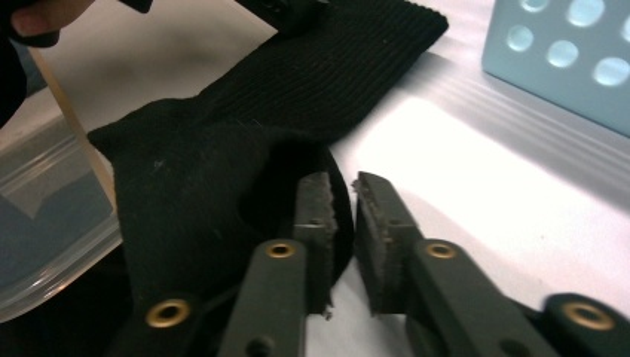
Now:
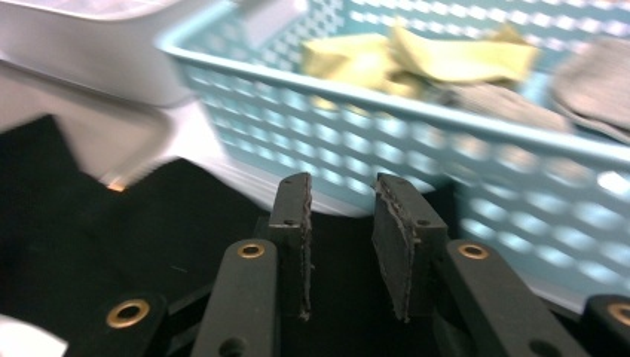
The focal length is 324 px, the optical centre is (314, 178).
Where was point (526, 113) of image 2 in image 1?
out of view
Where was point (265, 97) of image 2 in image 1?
out of view
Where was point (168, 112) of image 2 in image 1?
out of view
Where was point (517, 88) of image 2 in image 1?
out of view
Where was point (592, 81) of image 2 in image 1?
out of view
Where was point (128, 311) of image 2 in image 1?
on the gripper
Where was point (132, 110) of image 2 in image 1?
out of view
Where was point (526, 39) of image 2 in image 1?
out of view
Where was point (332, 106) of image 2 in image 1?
out of view
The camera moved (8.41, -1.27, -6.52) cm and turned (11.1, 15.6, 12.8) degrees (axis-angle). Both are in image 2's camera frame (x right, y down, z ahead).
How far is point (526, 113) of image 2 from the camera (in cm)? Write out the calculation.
In image 1: out of view, so can't triangulate
Depth ≈ 18.8 cm
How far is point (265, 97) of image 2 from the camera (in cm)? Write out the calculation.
In image 1: out of view, so can't triangulate
Depth ≈ 15.5 cm
